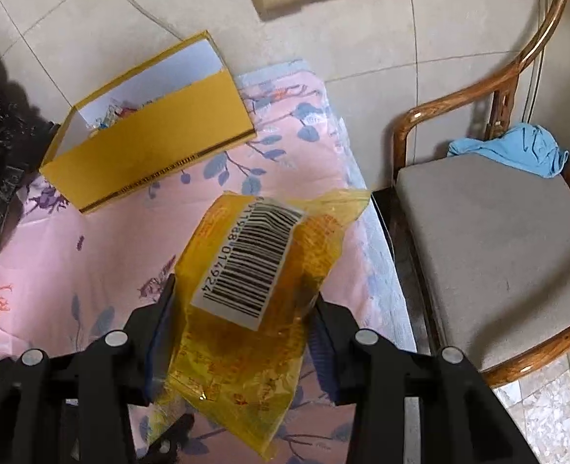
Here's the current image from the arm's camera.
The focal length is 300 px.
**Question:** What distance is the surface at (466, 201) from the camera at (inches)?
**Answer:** 21.6 inches

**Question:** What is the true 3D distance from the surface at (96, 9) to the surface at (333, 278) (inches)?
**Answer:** 23.9 inches

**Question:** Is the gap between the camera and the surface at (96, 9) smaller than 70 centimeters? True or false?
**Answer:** true

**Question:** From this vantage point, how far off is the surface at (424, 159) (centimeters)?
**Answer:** 82.7 centimeters

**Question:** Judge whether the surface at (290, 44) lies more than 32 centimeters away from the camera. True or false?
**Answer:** true

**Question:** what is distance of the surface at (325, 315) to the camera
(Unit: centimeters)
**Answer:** 9.6 centimeters

